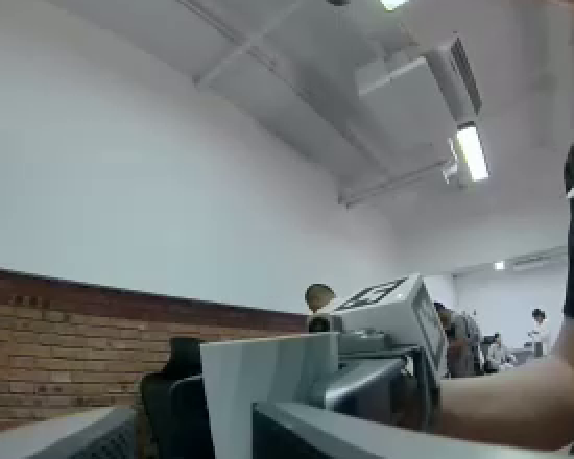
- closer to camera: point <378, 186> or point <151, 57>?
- point <151, 57>
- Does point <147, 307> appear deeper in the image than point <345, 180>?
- no
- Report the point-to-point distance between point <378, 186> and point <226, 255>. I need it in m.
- 2.19 metres
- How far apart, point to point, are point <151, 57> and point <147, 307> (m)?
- 1.59 metres
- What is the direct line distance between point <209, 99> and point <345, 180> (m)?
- 1.99 metres
